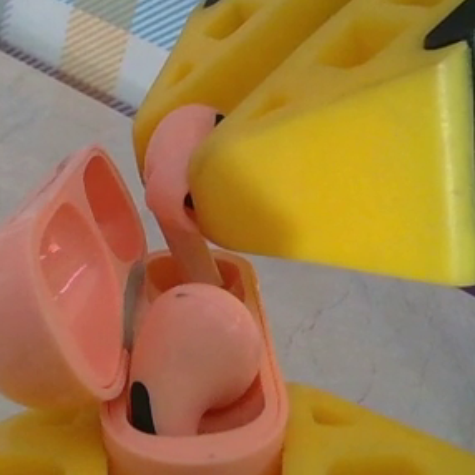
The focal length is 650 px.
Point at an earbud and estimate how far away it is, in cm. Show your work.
Position in the image: (196, 346)
Opposite edges: (132, 360), (259, 360)
Size in the image = 259 - 132 = 127 px
True size ≈ 1.4 cm
Depth = focal length × true size / size in the image = 650 × 1.4 / 127 = 7.2 cm
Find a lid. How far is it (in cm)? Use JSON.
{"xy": [45, 334], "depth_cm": 6.1}
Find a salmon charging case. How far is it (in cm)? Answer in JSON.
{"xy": [50, 301], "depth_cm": 6.2}
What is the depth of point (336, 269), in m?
0.621
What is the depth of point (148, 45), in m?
0.796
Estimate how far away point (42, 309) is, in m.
0.060
